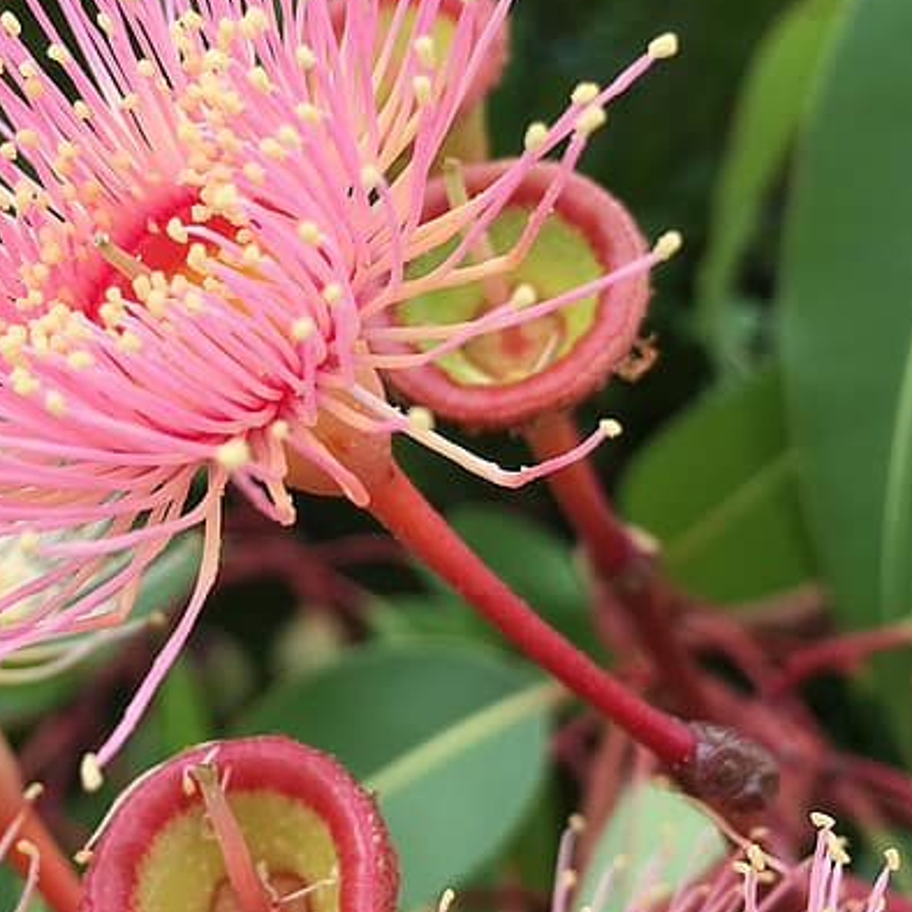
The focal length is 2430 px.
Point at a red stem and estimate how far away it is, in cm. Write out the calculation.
Position in the image: (524, 621)
Edges: (373, 487), (686, 762)
Size in the image = sqrt((686 - 373)^2 + (762 - 487)^2) = 417 px
True size ≈ 2.0 cm
Distance = focal length * true size / size in the image = 2430 * 2.0 / 417 = 11.7 cm
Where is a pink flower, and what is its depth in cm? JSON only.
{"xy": [144, 216], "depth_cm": 13.1}
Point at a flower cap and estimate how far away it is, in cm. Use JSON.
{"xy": [237, 892], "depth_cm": 11.9}
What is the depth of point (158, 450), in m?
0.12
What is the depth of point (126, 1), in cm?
12.9
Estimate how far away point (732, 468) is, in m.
0.20
